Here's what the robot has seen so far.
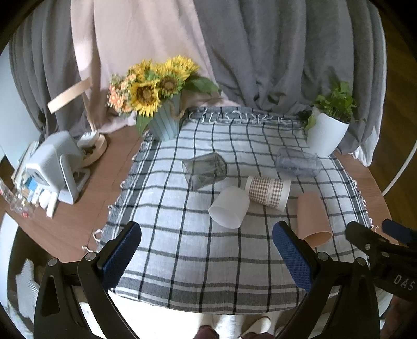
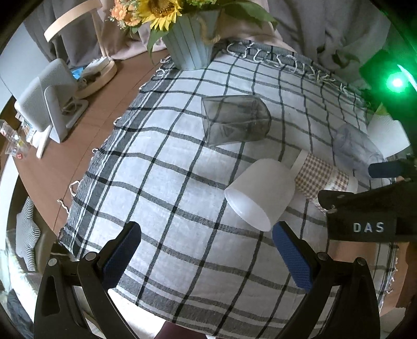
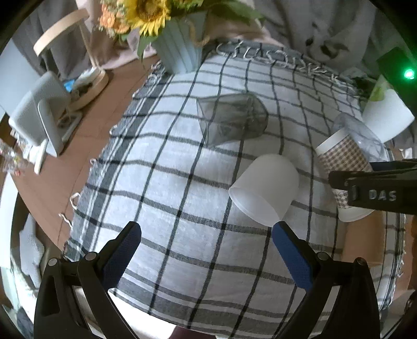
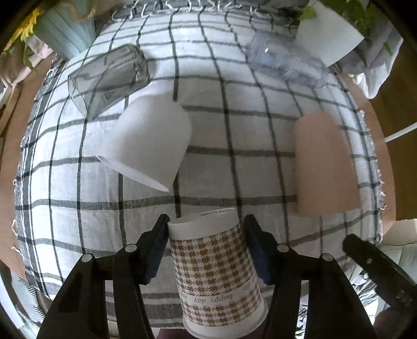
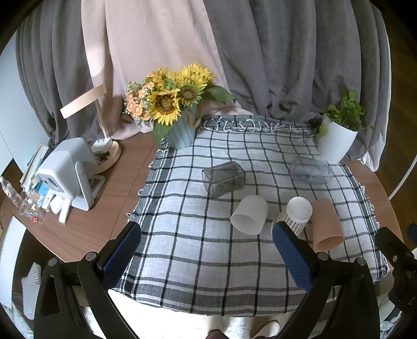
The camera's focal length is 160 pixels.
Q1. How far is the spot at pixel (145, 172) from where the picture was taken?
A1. 0.482 m

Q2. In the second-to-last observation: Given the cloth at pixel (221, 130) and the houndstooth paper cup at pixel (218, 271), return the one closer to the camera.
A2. the houndstooth paper cup

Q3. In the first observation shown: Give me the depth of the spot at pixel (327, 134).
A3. 0.383 m

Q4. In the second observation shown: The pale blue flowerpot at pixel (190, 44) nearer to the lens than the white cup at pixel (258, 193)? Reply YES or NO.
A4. NO

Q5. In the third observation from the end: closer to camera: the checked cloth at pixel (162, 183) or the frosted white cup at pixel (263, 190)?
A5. the frosted white cup

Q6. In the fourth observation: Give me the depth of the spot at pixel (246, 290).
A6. 0.080 m

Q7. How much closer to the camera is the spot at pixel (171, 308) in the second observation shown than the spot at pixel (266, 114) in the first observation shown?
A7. 0.402 m

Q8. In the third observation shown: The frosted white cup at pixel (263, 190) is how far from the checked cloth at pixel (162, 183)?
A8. 0.141 m

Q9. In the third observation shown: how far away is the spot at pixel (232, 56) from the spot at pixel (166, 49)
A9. 0.192 m

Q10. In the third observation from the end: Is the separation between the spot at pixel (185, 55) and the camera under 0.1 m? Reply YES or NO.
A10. NO

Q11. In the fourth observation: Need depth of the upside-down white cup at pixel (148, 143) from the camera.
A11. 0.100 m

